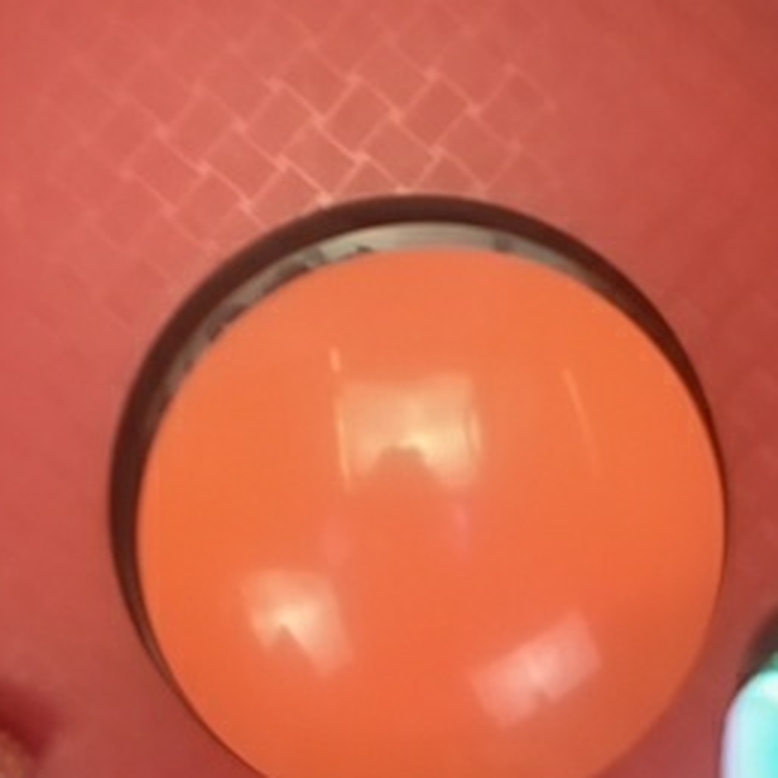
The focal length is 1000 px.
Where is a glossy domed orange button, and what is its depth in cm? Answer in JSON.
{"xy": [428, 566], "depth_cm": 11.8}
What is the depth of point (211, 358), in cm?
11.8
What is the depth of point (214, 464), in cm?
11.8
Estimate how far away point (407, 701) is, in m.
0.119
